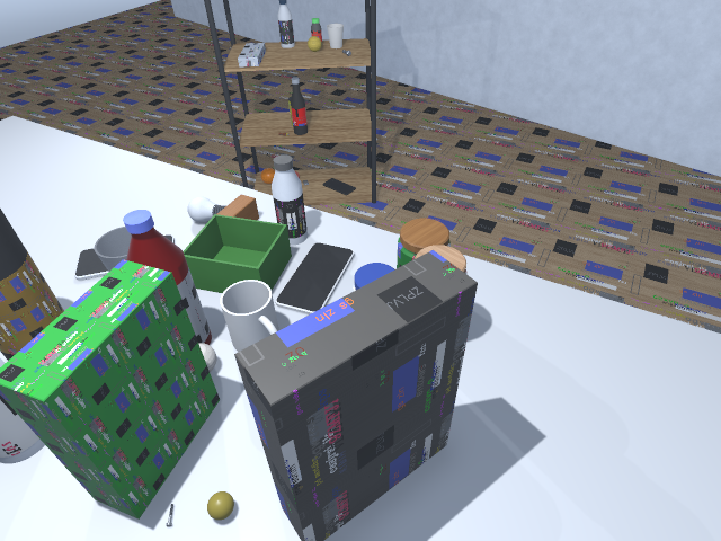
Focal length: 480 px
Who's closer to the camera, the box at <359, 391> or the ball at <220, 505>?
the box
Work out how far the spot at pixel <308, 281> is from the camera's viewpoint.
about 765 mm
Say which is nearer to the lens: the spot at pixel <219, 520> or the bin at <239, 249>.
the spot at pixel <219, 520>
